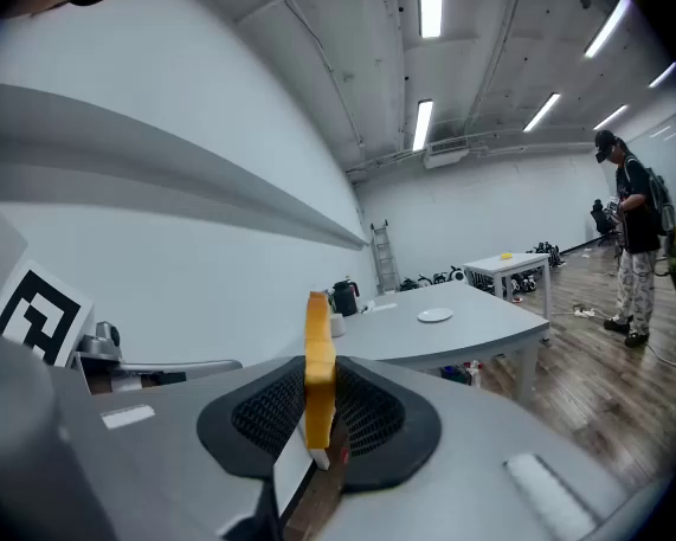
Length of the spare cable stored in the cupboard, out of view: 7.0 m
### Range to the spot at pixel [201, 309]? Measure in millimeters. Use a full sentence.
Relative to the camera, the spot at pixel [201, 309] sits at a depth of 431 mm.

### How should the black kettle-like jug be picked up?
By its handle, keeping it upright.

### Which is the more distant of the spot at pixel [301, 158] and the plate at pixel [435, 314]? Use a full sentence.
Between the spot at pixel [301, 158] and the plate at pixel [435, 314], the one lying at greater depth is the spot at pixel [301, 158].

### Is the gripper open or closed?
Closed on a yellow-orange object.

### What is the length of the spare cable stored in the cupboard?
7.0 m

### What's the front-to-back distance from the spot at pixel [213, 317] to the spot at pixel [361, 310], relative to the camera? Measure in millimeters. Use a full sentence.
The extra depth of the spot at pixel [361, 310] over the spot at pixel [213, 317] is 602 mm.

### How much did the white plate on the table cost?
Can't tell from the photo.

